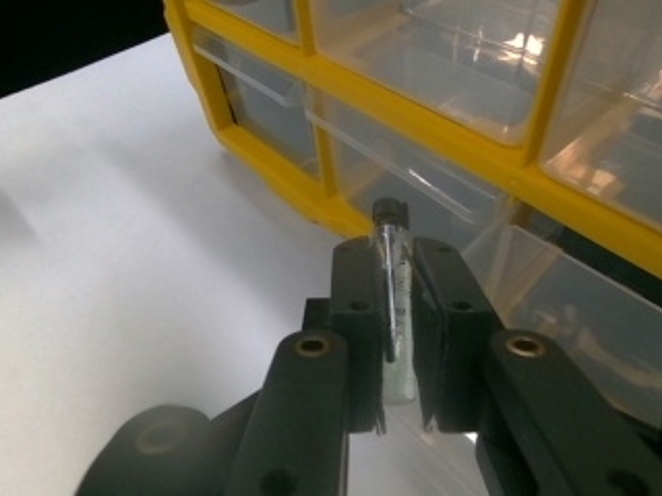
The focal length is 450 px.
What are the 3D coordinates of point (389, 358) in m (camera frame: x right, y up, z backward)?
(0.011, -0.021, -0.085)

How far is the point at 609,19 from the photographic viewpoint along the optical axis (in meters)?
0.12

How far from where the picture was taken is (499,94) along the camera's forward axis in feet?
0.49

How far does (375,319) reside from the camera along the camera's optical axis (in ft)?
0.26

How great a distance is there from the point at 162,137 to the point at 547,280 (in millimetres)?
347

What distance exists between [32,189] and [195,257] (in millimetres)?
175

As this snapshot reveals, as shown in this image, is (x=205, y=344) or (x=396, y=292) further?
(x=205, y=344)

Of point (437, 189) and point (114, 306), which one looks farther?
point (114, 306)

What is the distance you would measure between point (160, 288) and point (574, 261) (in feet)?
0.78

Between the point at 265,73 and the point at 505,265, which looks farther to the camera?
the point at 265,73

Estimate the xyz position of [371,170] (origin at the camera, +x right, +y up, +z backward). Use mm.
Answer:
(22, 42, -244)

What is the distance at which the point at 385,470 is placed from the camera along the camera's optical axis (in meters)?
0.20

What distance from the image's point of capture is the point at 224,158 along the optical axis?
1.215 ft

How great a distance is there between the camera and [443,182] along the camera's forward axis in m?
0.18

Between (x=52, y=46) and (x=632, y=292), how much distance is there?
0.60 metres

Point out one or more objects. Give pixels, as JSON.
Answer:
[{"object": "small clear vial", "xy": [392, 296]}]

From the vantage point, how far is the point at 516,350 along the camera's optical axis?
0.07 metres

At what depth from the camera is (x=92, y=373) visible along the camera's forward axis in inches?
10.09
